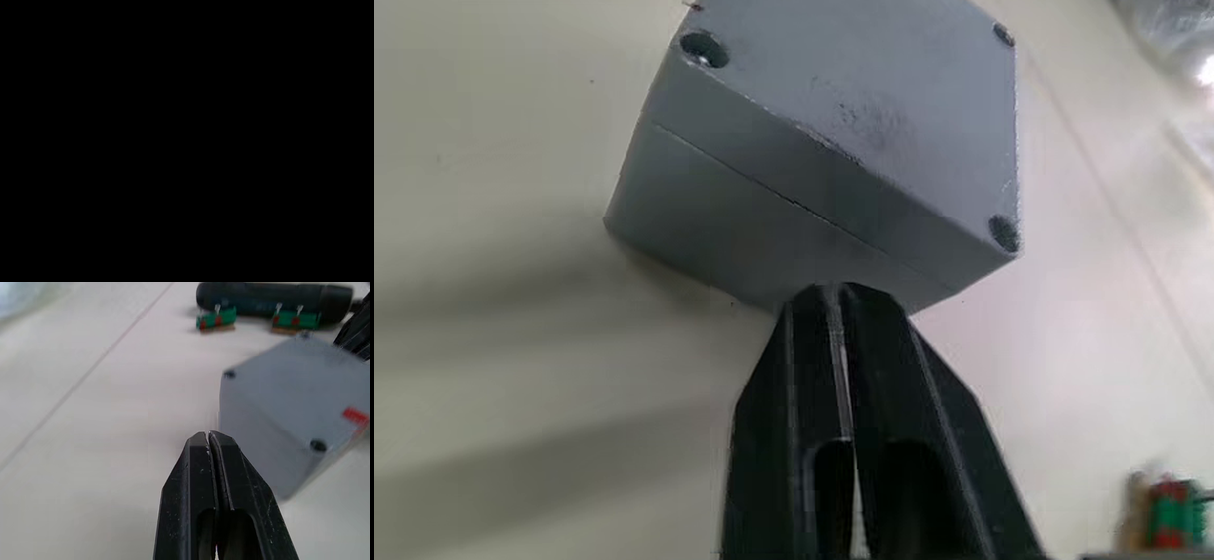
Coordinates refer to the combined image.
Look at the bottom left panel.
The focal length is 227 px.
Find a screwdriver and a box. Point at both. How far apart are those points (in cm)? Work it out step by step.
Screwdriver: at (272, 296), depth ≈ 24.8 cm
Box: at (277, 414), depth ≈ 11.5 cm
Difference across the image ≈ 14.4 cm
Depth difference = 24.8 - 11.5 = 13.3 cm
Total distance = sqrt(difference across the image^2 + depth difference^2) = sqrt(14.4^2 + 13.3^2) = 19.6 cm
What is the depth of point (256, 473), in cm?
6.7
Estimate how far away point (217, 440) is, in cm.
8.0
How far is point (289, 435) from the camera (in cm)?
10.9
